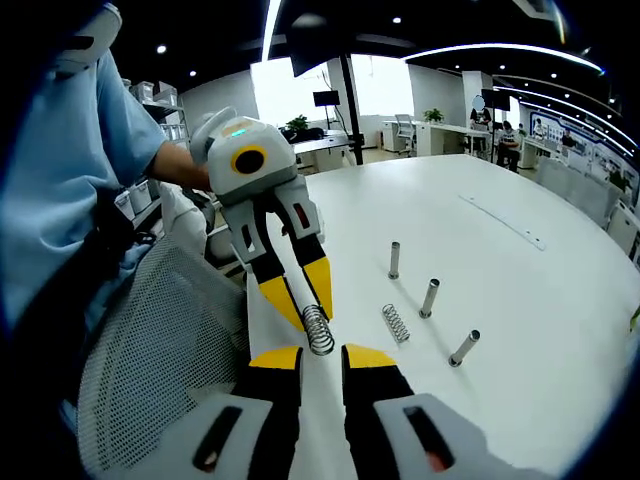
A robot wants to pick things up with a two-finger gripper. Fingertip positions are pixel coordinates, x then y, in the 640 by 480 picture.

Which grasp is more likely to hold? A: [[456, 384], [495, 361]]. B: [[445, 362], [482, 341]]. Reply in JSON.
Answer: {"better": "B", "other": "misses"}

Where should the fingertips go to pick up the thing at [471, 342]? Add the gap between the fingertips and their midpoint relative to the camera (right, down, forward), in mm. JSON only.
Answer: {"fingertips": [[458, 333], [470, 367]], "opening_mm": 43, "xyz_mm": [144, 104, 161]}

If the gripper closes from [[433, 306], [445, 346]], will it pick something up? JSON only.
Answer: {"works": false, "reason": "finger_hits_object"}

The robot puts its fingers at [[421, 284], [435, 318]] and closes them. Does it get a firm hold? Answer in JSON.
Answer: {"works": true}

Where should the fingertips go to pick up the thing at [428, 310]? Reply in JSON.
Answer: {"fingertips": [[425, 290], [434, 311]]}

